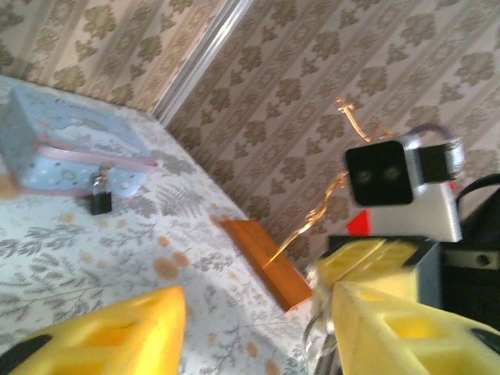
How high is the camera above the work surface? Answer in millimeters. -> 286 millimetres
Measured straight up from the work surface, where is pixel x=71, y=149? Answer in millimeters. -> 74 millimetres
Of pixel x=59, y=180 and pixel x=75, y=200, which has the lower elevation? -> pixel x=75, y=200
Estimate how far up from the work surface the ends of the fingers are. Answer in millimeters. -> 234 millimetres
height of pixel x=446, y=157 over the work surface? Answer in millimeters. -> 317 millimetres
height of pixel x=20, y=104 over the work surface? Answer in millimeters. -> 74 millimetres
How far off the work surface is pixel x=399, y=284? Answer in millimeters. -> 258 millimetres
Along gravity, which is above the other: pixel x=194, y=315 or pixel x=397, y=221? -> pixel x=397, y=221
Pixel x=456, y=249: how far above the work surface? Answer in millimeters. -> 282 millimetres
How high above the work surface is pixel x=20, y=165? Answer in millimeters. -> 27 millimetres
